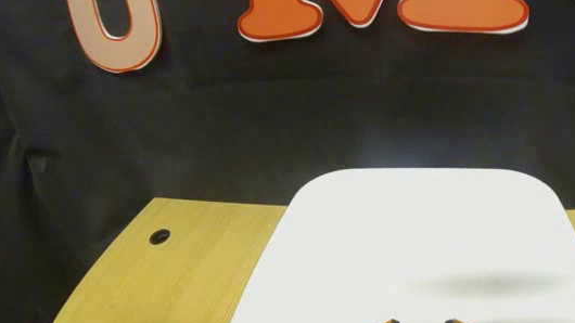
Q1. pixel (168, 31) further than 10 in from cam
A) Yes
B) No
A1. A

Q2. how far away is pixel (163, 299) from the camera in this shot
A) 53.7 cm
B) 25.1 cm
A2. A

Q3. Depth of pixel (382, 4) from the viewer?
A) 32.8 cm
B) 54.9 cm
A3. A

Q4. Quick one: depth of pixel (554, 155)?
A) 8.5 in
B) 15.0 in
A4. B

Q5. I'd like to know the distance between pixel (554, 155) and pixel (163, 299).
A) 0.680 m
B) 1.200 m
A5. A

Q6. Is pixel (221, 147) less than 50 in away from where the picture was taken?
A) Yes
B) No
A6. A

